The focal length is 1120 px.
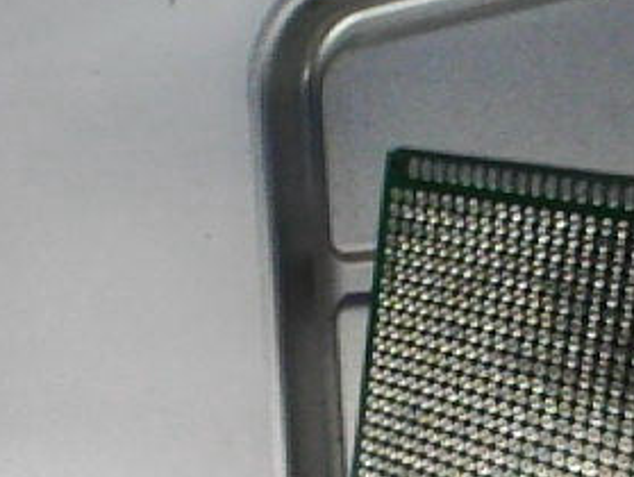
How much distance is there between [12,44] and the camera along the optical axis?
260 millimetres

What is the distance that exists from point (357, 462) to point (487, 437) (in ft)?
0.088

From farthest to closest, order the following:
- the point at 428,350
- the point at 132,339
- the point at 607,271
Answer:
the point at 132,339 > the point at 428,350 > the point at 607,271

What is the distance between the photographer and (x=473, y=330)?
175 millimetres

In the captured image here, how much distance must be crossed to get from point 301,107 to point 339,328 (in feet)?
0.129

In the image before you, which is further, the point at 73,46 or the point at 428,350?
the point at 73,46

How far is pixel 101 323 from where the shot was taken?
0.789 ft

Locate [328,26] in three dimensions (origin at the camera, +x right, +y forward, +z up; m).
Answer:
(0.002, 0.194, 0.037)

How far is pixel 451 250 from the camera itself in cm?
17.7

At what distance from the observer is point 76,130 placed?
0.245m

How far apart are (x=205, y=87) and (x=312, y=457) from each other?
0.245ft

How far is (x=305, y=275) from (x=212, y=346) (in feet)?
0.105

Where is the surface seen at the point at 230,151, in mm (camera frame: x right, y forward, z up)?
(-16, 215, 17)

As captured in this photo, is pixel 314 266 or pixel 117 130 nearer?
pixel 314 266

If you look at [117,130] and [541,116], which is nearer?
[541,116]

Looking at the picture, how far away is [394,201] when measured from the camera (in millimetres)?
185

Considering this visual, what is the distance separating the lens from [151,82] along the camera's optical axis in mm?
229

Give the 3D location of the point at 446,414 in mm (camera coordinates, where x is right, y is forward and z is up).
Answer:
(21, 178, -28)

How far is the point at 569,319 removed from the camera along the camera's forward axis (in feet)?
0.537

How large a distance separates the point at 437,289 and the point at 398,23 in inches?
1.76

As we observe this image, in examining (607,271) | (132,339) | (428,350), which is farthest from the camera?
(132,339)

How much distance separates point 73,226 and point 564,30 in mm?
124

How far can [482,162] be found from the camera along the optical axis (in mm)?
174
